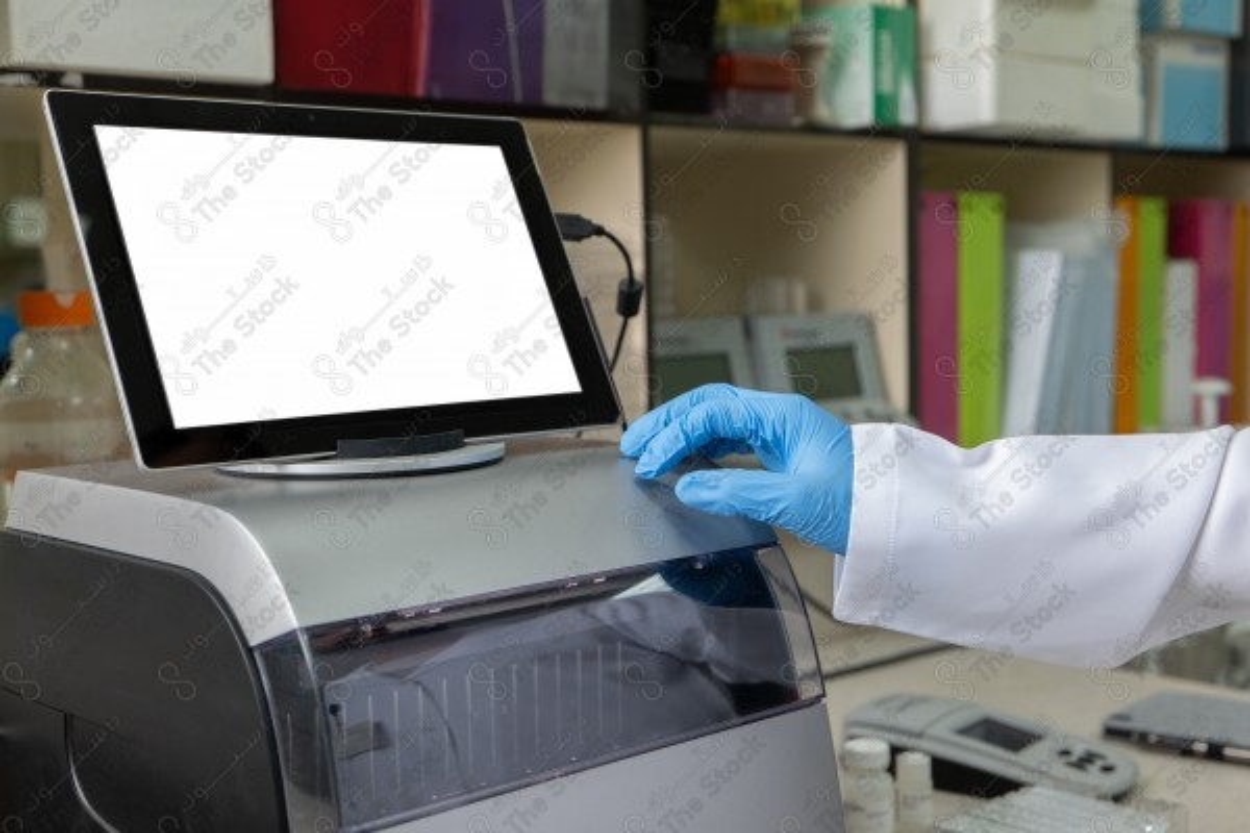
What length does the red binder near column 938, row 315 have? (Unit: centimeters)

26

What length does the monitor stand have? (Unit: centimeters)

18

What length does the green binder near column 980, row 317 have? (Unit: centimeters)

27

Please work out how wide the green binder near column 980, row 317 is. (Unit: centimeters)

5

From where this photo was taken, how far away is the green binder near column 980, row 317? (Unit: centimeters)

232

